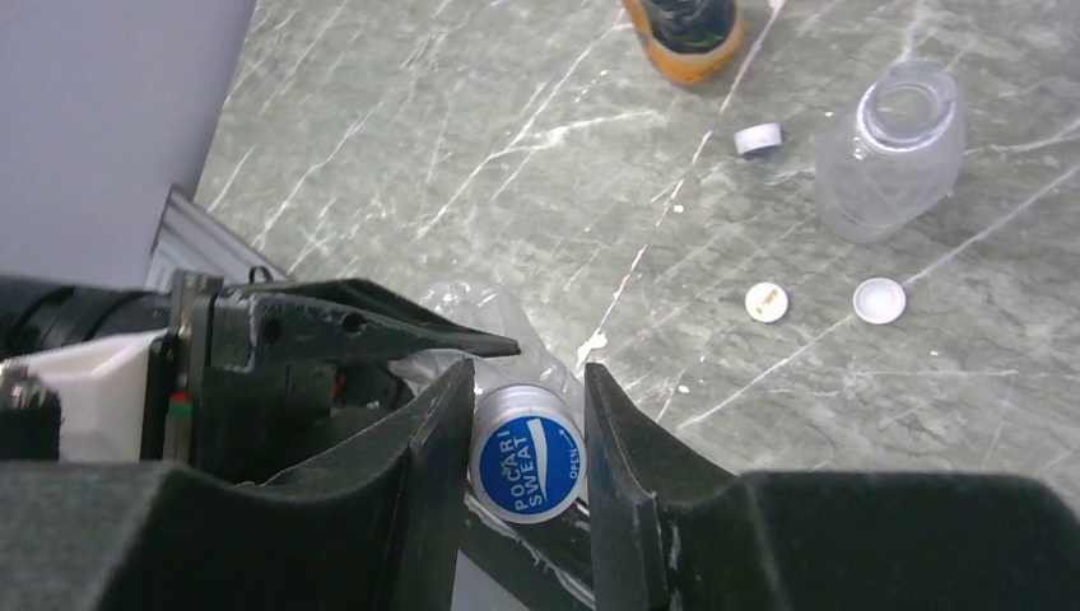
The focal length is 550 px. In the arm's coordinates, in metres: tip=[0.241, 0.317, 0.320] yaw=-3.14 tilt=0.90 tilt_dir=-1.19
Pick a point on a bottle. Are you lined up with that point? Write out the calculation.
Bottle: pixel (688, 28)
Where the gripper would land if lowered straight down: (713, 309)
Gap right in the image ≈ 0.000 m
Gap up in the image ≈ 0.171 m
Image right, in the arm's axes = (cos(yaw), sin(yaw)) = (cos(-3.14), sin(-3.14)) = (-1.000, -0.002)
Image up, in the arm's axes = (-sin(yaw), cos(yaw)) = (0.002, -1.000)
Move = gap right * image right + gap up * image up = 0.000 * (-1.000, -0.002) + 0.171 * (0.002, -1.000) = (0.000, -0.171) m
New position = tip + move = (0.241, 0.317) + (0.000, -0.171) = (0.241, 0.146) m
Length of the move = sqrt(0.000^2 + (-0.171)^2) = 0.171 m
Lined up (within 0.02 m)? 0.171 >= 0.02, so no
